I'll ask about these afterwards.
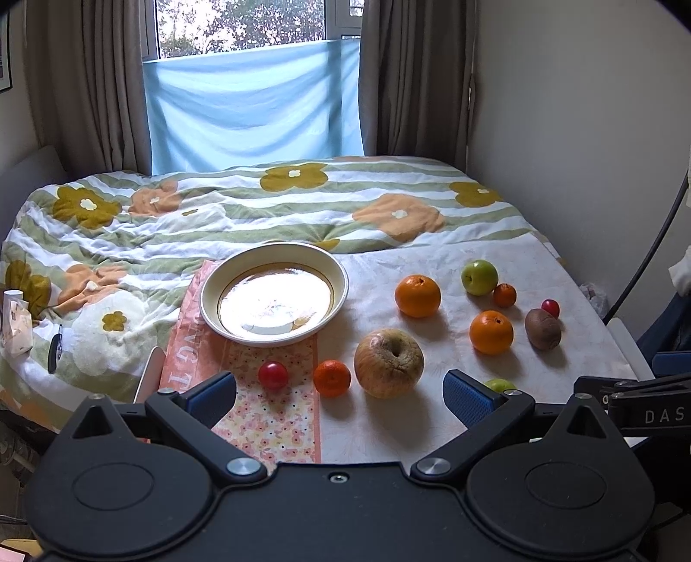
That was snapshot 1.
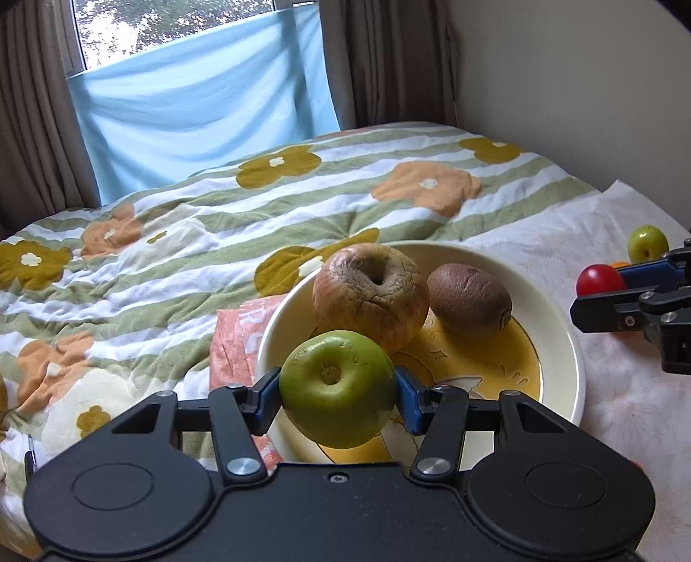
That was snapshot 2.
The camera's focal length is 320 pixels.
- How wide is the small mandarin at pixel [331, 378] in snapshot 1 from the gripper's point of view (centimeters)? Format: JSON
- {"answer_cm": 3.9}
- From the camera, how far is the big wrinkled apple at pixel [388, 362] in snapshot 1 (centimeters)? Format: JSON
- {"answer_cm": 29.7}
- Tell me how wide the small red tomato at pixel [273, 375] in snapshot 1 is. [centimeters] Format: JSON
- {"answer_cm": 3.4}
